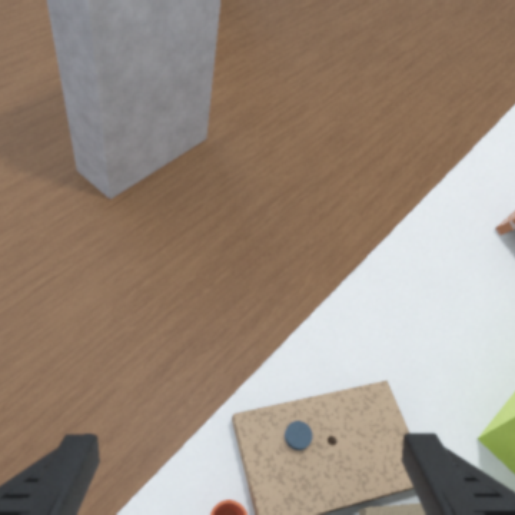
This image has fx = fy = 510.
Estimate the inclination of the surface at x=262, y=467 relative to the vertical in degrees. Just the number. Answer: 90
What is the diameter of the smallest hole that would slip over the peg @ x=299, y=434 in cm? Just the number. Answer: 2.4
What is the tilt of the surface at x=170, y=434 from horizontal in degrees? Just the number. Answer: 0
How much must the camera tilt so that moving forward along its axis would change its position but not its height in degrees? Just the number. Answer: 54
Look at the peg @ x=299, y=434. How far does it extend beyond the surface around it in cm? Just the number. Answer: 0.7
